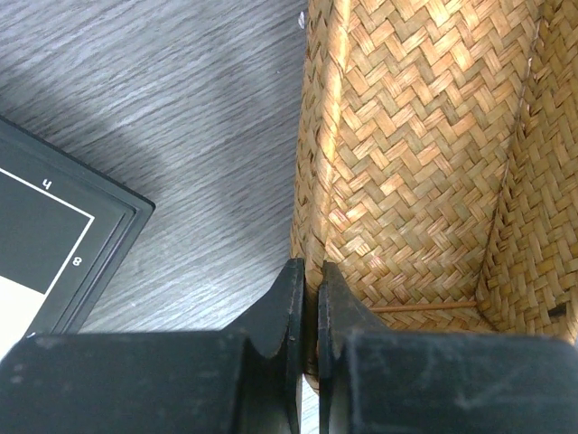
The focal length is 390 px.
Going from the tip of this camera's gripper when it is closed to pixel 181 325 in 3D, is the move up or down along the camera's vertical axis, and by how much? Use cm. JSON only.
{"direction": "down", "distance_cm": 3.2}

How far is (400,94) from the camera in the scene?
0.159m

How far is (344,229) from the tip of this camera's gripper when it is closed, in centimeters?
3.3

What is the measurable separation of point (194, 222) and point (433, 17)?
0.128 m

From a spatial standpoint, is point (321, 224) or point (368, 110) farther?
point (368, 110)

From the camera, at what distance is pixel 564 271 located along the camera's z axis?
0.459ft

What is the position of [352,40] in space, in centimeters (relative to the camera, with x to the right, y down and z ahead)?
(2.5, -6.9, 15.0)

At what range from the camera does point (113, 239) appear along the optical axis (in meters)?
0.146

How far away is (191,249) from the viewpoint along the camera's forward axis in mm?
172

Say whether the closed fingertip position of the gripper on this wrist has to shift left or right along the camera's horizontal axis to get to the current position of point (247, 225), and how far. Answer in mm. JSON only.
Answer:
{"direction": "left", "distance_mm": 25}

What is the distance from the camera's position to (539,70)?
0.511 ft

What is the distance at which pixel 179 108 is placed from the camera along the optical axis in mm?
153

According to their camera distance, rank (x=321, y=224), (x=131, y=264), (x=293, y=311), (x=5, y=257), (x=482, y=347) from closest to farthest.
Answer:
(x=482, y=347) < (x=293, y=311) < (x=321, y=224) < (x=5, y=257) < (x=131, y=264)

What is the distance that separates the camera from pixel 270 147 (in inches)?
6.41

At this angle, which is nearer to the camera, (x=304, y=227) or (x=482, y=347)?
(x=482, y=347)

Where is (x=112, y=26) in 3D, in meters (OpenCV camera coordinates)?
(-0.062, -0.067, 0.142)

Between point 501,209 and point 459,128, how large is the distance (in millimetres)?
45

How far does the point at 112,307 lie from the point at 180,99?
0.095m

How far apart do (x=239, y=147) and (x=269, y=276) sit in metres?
0.060

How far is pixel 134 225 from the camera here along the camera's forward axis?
0.146 m

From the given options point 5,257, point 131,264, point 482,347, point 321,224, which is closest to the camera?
point 482,347

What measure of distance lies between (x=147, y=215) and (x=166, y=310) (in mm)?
54

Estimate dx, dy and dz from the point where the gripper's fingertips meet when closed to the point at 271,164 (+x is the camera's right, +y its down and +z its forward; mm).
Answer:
(-15, -41, 16)

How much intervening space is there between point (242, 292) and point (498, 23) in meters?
0.160

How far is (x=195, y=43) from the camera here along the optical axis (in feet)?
0.482

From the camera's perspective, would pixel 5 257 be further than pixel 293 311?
Yes

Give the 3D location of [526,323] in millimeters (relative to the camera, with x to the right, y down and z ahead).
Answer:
(101, 45, 158)
